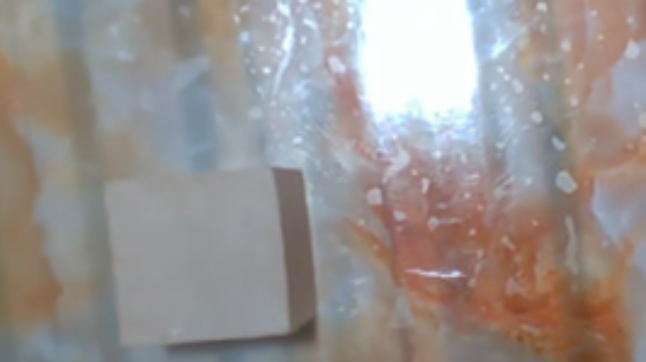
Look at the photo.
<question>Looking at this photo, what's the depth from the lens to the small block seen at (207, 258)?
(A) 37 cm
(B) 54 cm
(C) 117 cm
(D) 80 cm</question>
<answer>A</answer>
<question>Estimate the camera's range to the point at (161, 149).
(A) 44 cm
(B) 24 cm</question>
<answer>A</answer>
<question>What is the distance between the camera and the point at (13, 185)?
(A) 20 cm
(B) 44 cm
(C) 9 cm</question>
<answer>B</answer>
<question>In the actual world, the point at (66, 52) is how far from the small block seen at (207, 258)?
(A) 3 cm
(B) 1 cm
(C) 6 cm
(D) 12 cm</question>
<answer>D</answer>
